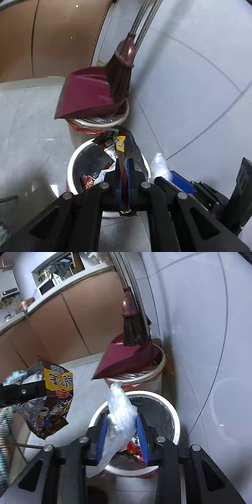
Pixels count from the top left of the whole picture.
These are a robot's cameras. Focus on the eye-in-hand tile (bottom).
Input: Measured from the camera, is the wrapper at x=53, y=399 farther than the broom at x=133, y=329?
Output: no
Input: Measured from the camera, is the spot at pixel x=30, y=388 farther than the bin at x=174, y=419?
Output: no
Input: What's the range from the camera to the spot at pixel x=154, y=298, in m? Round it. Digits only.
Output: 0.50
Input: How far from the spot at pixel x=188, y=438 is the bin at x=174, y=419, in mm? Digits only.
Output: 130
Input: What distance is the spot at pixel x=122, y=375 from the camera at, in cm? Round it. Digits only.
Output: 42
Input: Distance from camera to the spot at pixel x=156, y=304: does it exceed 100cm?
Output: no
